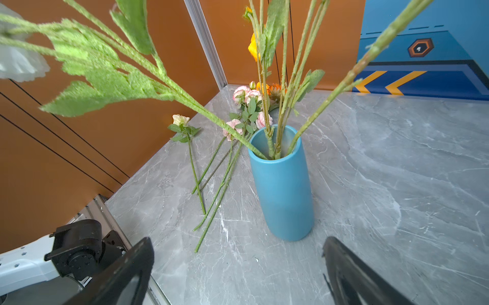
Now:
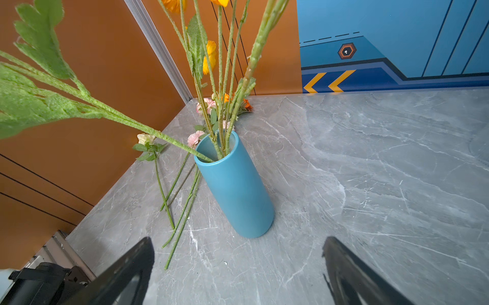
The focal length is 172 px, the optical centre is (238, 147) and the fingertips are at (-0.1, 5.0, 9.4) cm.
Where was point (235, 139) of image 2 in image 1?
[296, 139]
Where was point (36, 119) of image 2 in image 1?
[119, 96]
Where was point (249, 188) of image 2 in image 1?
[297, 192]
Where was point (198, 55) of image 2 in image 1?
[272, 39]
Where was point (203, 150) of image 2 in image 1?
[257, 144]
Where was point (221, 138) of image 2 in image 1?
[277, 134]
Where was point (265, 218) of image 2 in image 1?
[305, 223]
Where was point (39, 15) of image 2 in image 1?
out of view
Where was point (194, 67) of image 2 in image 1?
[265, 53]
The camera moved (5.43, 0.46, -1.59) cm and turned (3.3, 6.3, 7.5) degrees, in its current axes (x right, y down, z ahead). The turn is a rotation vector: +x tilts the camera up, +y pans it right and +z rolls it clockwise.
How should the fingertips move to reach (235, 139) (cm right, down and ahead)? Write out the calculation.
In image 1: (296, 139)
Lens distortion: small
With the camera's turn undone = (296, 139) rotated by (-3.3, -6.3, -7.5) degrees = (275, 143)
Disparity in x = 275 - 235 = 40 px
Pixels from centre = 275 - 238 = 37 px
Depth = (focal length · move right - pixels from centre · move ahead) / disparity = (172 · 5.43 - 37 · (-1.59)) / 40 = (933.96 - (-58.83)) / 40 = 992.79 / 40 = 24.8 cm
Right of the camera ≈ -0.5 cm
Down from the camera ≈ -1.0 cm
From the fingertips = (right, down, depth) - fingertips = (-0.5, -1.0, 24.8) - (-0.1, 5.0, 9.4) = (-0.4, -6.0, 15.4) cm
Is that point where the fingertips would close? no
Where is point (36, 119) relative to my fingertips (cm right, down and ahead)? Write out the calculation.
In image 1: (119, 96)
Lens distortion: small
With the camera's turn undone = (119, 96) rotated by (-3.3, -6.3, -7.5) degrees = (85, 121)
Disparity in x = 85 - 36 = 49 px
Pixels from centre = 85 - 238 = -153 px
Depth = (focal length · move right - pixels from centre · move ahead) / disparity = (172 · 5.43 - (-153) · (-1.59)) / 49 = (933.96 - 243.27) / 49 = 690.69 / 49 = 14.1 cm
Right of the camera ≈ -16.6 cm
Down from the camera ≈ -2.1 cm
From the fingertips = (right, down, depth) - fingertips = (-16.6, -2.1, 14.1) - (-0.1, 5.0, 9.4) = (-16.5, -7.1, 4.7) cm
Is that point where the fingertips would close? no
